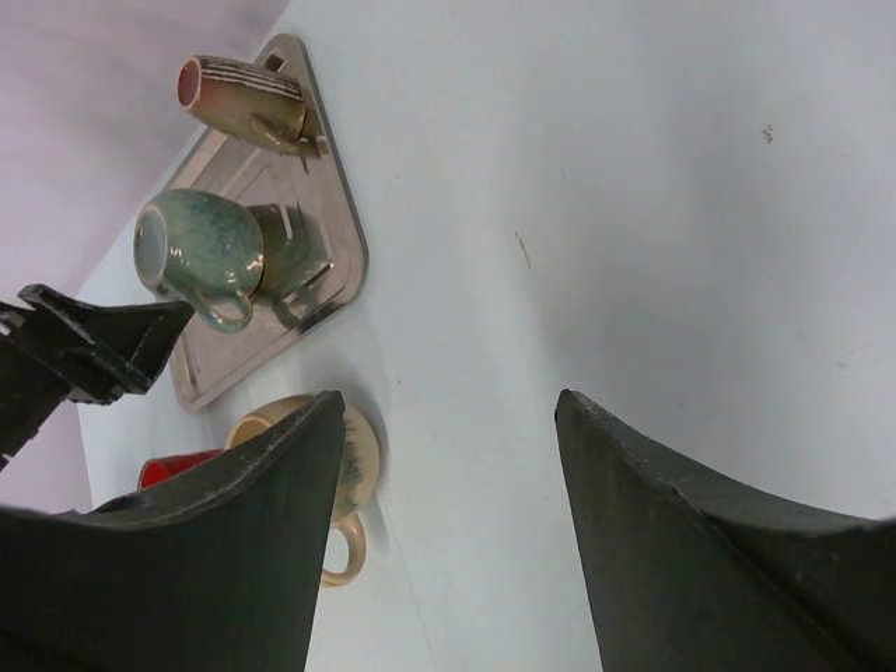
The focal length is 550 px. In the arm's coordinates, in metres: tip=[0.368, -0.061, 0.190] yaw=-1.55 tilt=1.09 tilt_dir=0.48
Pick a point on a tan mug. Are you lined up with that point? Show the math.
Tan mug: pixel (359, 469)
Going straight down, the gripper lands at: (669, 379)
Offset right in the image ~ -0.203 m
Offset up in the image ~ -0.067 m
Image right, in the arm's axes = (cos(yaw), sin(yaw)) = (cos(-1.55), sin(-1.55)) = (0.021, -1.000)
Image up, in the arm's axes = (-sin(yaw), cos(yaw)) = (1.000, 0.021)
Move = offset right * image right + offset up * image up = -0.203 * (0.021, -1.000) + (-0.067) * (1.000, 0.021) = (-0.071, 0.202) m
New position = tip + move = (0.368, -0.061) + (-0.071, 0.202) = (0.297, 0.141) m
Length of the move = sqrt((-0.071)**2 + 0.202**2) = 0.214 m
Lined up (within 0.02 m)? 0.214 >= 0.02, so no
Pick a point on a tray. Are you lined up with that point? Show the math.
Tray: pixel (297, 196)
Going straight down, the gripper lands at: (669, 379)
Offset right in the image ~ -0.315 m
Offset up in the image ~ 0.154 m
Image right, in the arm's axes = (cos(yaw), sin(yaw)) = (cos(-1.55), sin(-1.55)) = (0.021, -1.000)
Image up, in the arm's axes = (-sin(yaw), cos(yaw)) = (1.000, 0.021)
Move = offset right * image right + offset up * image up = -0.315 * (0.021, -1.000) + 0.154 * (1.000, 0.021) = (0.147, 0.318) m
New position = tip + move = (0.368, -0.061) + (0.147, 0.318) = (0.515, 0.257) m
Length of the move = sqrt(0.147**2 + 0.318**2) = 0.350 m
Lined up (within 0.02 m)? 0.350 >= 0.02, so no
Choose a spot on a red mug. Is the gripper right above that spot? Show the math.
Red mug: pixel (157, 465)
Going straight down, the gripper lands at: (669, 379)
Offset right in the image ~ -0.429 m
Offset up in the image ~ -0.085 m
Image right, in the arm's axes = (cos(yaw), sin(yaw)) = (cos(-1.55), sin(-1.55)) = (0.021, -1.000)
Image up, in the arm's axes = (-sin(yaw), cos(yaw)) = (1.000, 0.021)
Move = offset right * image right + offset up * image up = -0.429 * (0.021, -1.000) + (-0.085) * (1.000, 0.021) = (-0.094, 0.427) m
New position = tip + move = (0.368, -0.061) + (-0.094, 0.427) = (0.274, 0.366) m
Length of the move = sqrt((-0.094)**2 + 0.427**2) = 0.437 m
Lined up (within 0.02 m)? 0.437 >= 0.02, so no
